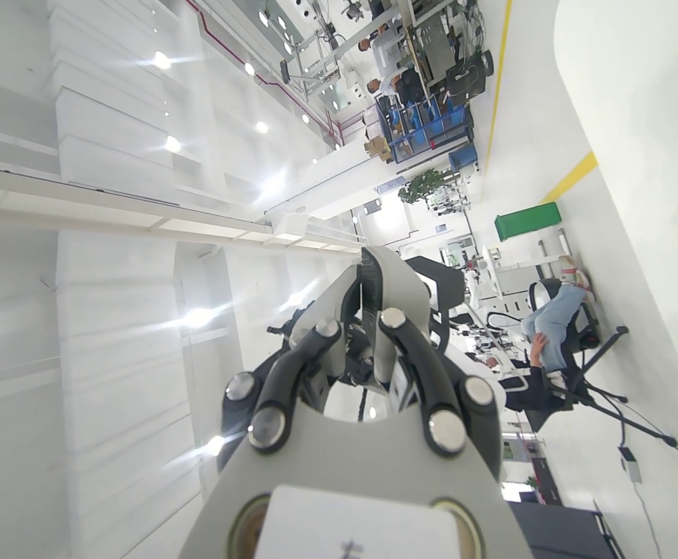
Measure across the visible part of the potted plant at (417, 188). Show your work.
Actual span ≈ 108.3 cm
Edges: (402, 200), (440, 172)
Apparent span = √((440 - 402)² + (200 - 172)²) = 47 px
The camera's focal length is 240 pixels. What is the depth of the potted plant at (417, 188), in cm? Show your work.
Distance from the camera = focal length · actual span / apparent span = 240 · 108.3 / 47 = 553.0 cm
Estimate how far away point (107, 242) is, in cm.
392.4
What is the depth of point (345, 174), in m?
5.613
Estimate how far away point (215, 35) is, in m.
5.297
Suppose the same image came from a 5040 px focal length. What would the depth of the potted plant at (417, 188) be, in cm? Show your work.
Distance from the camera = focal length · actual span / apparent span = 5040 · 108.3 / 47 = 11613.4 cm
